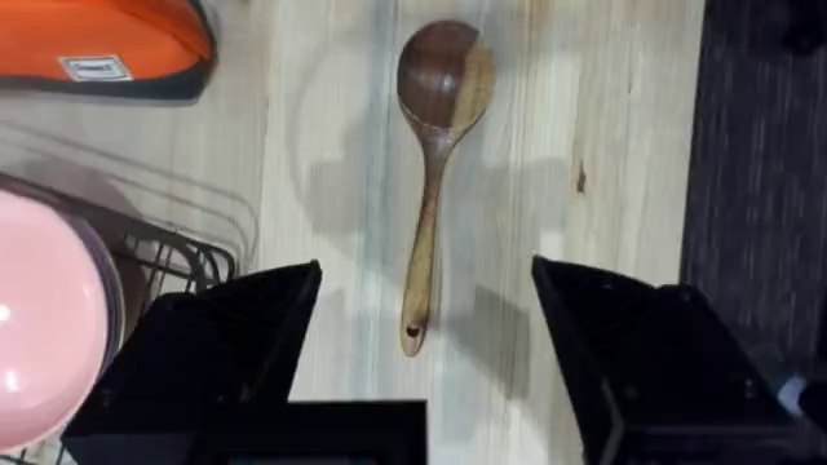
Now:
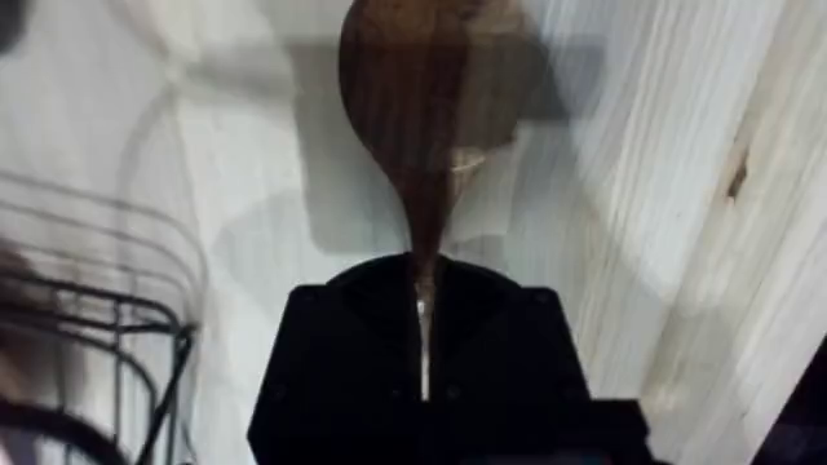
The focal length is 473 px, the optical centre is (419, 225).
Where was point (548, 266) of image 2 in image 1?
[476, 240]
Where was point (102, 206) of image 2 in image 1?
[206, 190]
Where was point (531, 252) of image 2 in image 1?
[464, 228]
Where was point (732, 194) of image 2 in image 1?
[580, 190]
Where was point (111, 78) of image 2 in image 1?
[234, 116]
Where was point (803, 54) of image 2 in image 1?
[596, 110]
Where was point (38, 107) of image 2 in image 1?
[190, 131]
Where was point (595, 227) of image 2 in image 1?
[502, 212]
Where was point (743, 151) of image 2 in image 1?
[580, 163]
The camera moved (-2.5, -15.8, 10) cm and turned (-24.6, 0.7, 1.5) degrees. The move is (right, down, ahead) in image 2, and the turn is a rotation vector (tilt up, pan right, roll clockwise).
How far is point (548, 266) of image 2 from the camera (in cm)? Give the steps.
In image 1: (476, 240)
Lens distortion: small
Without the rotation = (476, 240) rotated by (24.6, -0.7, -1.5) degrees = (472, 25)
Disparity in y = 25 - 266 = -241 px
Pixels from centre = 25 - 225 = -200 px
Depth = (focal length * move down - pixels from centre * move ahead) / disparity = (473 * (-15.8) - (-200) * 10) / (-241) = (-7473.4 - (-2000)) / (-241) = -5473.4 / (-241) = 22.7 cm
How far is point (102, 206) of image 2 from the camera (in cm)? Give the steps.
In image 1: (206, 190)
Lens distortion: small
Without the rotation = (206, 190) rotated by (24.6, -0.7, -1.5) degrees = (166, -29)
Disparity in y = -29 - 206 = -235 px
Pixels from centre = -29 - 225 = -254 px
Depth = (focal length * move down - pixels from centre * move ahead) / disparity = (473 * (-15.8) - (-254) * 10) / (-235) = (-7473.4 - (-2540)) / (-235) = -4933.4 / (-235) = 21.0 cm
